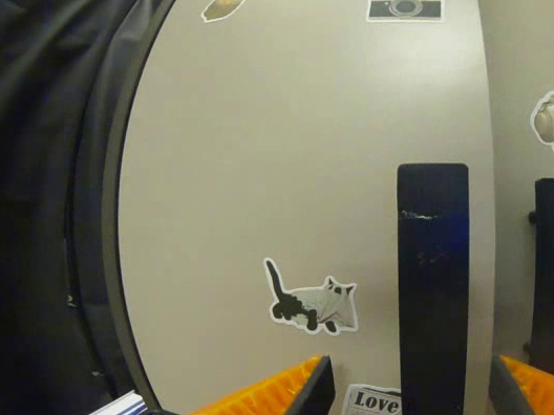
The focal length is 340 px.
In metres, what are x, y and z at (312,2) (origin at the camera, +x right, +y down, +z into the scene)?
(0.007, -0.147, 0.179)

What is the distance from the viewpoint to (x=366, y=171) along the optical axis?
14.9cm

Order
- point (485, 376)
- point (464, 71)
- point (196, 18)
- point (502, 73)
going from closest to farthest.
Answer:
point (485, 376)
point (464, 71)
point (502, 73)
point (196, 18)

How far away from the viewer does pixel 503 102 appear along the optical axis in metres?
0.17

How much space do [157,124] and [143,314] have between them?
0.13 m

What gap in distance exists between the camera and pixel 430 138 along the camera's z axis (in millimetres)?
138

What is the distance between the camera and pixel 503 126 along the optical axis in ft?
0.55

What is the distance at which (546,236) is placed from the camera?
0.408 feet

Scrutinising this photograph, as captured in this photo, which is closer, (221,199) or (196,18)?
(221,199)

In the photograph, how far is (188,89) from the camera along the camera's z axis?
202 mm

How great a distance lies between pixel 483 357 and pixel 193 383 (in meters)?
0.17

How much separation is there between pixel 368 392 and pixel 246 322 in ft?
0.24

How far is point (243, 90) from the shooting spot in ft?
0.60

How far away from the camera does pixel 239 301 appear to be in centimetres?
16.8

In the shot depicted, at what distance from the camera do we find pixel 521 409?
6.6 cm

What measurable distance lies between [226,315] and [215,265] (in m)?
0.03

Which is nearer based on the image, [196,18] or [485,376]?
[485,376]

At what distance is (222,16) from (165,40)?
5.3cm

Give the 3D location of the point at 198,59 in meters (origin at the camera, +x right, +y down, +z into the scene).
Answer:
(-0.062, -0.109, 0.205)

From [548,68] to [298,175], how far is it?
0.639 feet

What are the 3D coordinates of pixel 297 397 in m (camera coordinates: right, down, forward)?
(0.000, 0.076, 0.104)

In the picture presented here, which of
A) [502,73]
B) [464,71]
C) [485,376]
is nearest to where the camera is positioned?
[485,376]

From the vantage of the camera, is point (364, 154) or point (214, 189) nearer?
point (364, 154)
